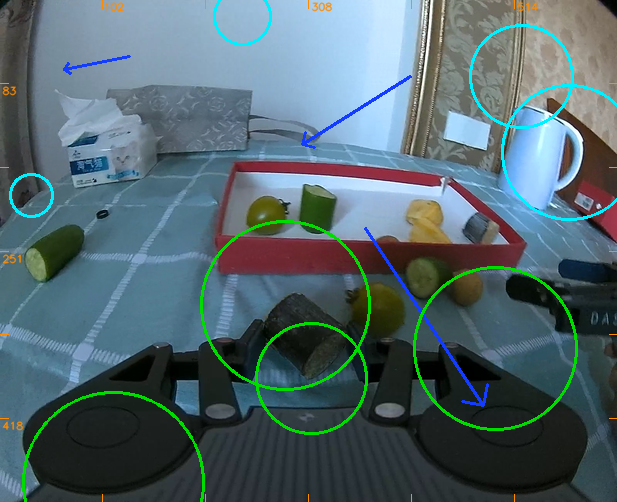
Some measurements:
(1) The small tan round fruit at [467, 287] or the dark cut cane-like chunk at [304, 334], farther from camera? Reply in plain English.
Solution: It's the small tan round fruit.
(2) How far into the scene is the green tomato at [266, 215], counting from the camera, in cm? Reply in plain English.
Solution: The depth is 24.7 centimeters.
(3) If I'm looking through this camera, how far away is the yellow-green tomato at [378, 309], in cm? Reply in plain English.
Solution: Close to 16.3 centimeters.
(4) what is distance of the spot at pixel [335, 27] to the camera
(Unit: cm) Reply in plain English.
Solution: Approximately 61.2 centimeters.
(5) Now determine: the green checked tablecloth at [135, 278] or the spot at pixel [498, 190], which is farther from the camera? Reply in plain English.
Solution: Farther: the spot at pixel [498, 190]
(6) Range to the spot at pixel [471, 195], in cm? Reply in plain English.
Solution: 34.9 centimeters.
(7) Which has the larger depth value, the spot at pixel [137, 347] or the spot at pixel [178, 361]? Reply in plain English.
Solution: The spot at pixel [137, 347] is further away.
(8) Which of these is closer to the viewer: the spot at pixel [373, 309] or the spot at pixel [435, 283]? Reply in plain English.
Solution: Looks like the spot at pixel [373, 309].
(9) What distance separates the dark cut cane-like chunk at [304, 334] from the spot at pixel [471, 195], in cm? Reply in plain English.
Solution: Estimated: 34.0 centimeters.
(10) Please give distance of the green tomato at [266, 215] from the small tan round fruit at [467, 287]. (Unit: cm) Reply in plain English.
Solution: 17.8 centimeters or so.
